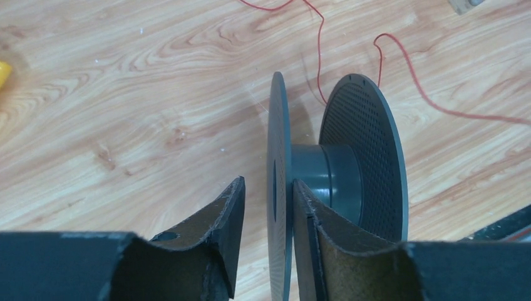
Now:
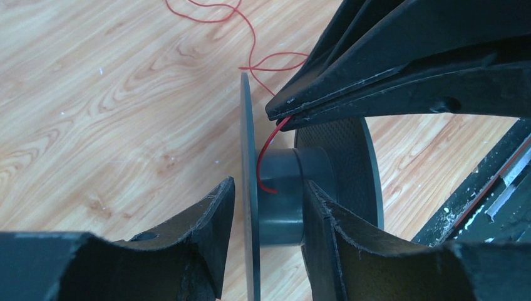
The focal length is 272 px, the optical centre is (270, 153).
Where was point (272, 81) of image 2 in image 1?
[298, 89]
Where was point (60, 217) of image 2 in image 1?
[70, 155]
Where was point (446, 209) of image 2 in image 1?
hidden
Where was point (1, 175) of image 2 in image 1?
[30, 102]
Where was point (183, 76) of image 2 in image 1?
[216, 58]
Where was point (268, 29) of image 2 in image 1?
[313, 35]
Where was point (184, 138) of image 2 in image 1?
[199, 118]
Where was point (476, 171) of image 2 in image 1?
[469, 239]
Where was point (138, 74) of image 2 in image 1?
[175, 43]
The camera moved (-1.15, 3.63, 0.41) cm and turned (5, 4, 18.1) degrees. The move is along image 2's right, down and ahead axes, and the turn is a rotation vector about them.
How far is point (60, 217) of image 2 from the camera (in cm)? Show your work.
In image 1: (70, 155)
Lens distortion: small
With the camera's turn undone = (70, 155) rotated by (-5, -4, -18.1) degrees = (51, 249)
Disparity in y = 249 - 217 = 32 px
Pixels from centre = 249 - 153 = 96 px
Depth = (focal length × move down - pixels from centre × move ahead) / disparity = (272 × 3.63 - 96 × 0.41) / 32 = (987.36 - 39.36) / 32 = 948 / 32 = 29.6 cm
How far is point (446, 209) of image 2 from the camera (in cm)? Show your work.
In image 1: hidden, so can't triangulate
Estimated depth ≈ 35.3 cm
